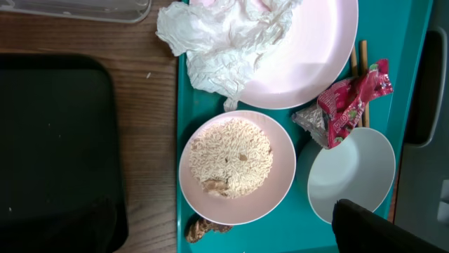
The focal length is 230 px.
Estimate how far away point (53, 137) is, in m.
0.22
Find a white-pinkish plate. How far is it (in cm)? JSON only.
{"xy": [302, 67], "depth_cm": 26.4}
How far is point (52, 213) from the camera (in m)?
0.24
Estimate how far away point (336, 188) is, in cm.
31.3
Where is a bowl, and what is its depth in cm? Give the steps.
Pixel: (237, 211)
Endpoints: (194, 210), (279, 124)
Size in the image = sqrt((279 - 194)**2 + (210 - 124)**2) = 121 px
True size ~ 11.9 cm
Distance from the camera = focal length * true size / size in the image = 230 * 11.9 / 121 = 22.6 cm
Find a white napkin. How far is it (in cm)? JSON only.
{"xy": [225, 32], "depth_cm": 22.7}
